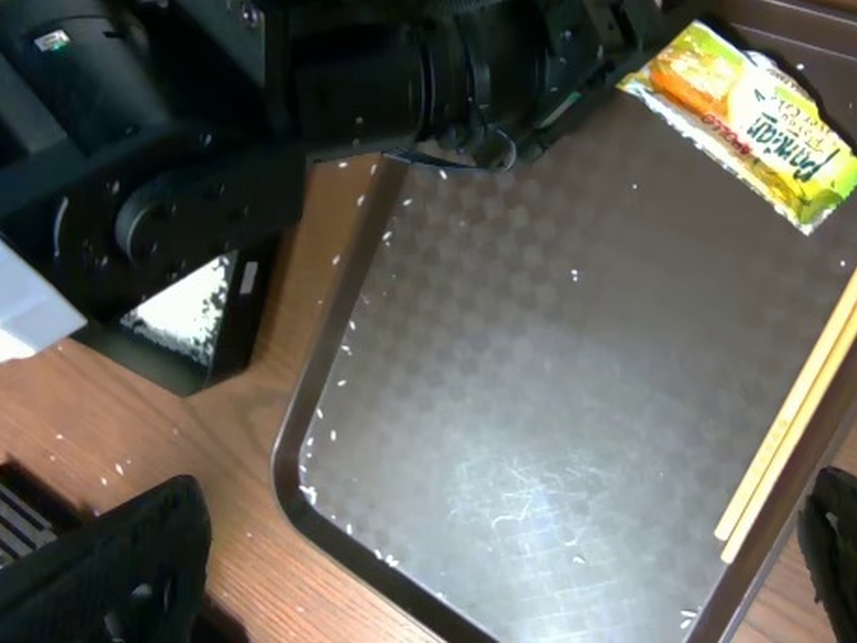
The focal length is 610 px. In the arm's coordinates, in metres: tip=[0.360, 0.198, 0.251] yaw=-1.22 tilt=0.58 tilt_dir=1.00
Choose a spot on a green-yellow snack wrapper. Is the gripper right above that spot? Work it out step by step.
Green-yellow snack wrapper: at (734, 103)
Where the gripper would land: (668, 376)
Error right in the picture ≈ 0.035 m
Error up in the picture ≈ 0.144 m
Picture right, in the arm's axes = (cos(yaw), sin(yaw)) = (cos(-1.22), sin(-1.22)) = (0.344, -0.939)
Picture up, in the arm's axes = (-sin(yaw), cos(yaw)) = (0.939, 0.344)
Move = error right × picture right + error up × picture up = 0.035 × (0.344, -0.939) + 0.144 × (0.939, 0.344) = (0.147, 0.017) m
New position = tip + move = (0.360, 0.198) + (0.147, 0.017) = (0.507, 0.215) m
Distance to move = √(0.147² + 0.017²) = 0.148 m
Lined up (within 0.02 m)? 0.148 ≥ 0.02, so no
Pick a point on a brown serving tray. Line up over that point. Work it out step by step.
Brown serving tray: at (581, 305)
Where the gripper would land: (668, 376)
Error right in the picture ≈ -0.049 m
Error up in the picture ≈ 0.039 m
Picture right, in the arm's axes = (cos(yaw), sin(yaw)) = (cos(-1.22), sin(-1.22)) = (0.344, -0.939)
Picture up, in the arm's axes = (-sin(yaw), cos(yaw)) = (0.939, 0.344)
Move = error right × picture right + error up × picture up = -0.049 × (0.344, -0.939) + 0.039 × (0.939, 0.344) = (0.020, 0.059) m
New position = tip + move = (0.360, 0.198) + (0.020, 0.059) = (0.380, 0.257) m
Distance to move = √(0.020² + 0.059²) = 0.062 m
Lined up to begin with (within 0.02 m)? 0.062 ≥ 0.02, so no
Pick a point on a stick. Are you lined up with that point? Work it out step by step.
Stick: at (850, 296)
Where the gripper would land: (668, 376)
Error right in the picture ≈ 0.088 m
Error up in the picture ≈ 0.043 m
Picture right, in the arm's axes = (cos(yaw), sin(yaw)) = (cos(-1.22), sin(-1.22)) = (0.344, -0.939)
Picture up, in the arm's axes = (-sin(yaw), cos(yaw)) = (0.939, 0.344)
Move = error right × picture right + error up × picture up = 0.088 × (0.344, -0.939) + 0.043 × (0.939, 0.344) = (0.071, -0.068) m
New position = tip + move = (0.360, 0.198) + (0.071, -0.068) = (0.431, 0.130) m
Distance to move = √(0.071² + (-0.068)²) = 0.098 m
Lined up (within 0.02 m)? 0.098 ≥ 0.02, so no
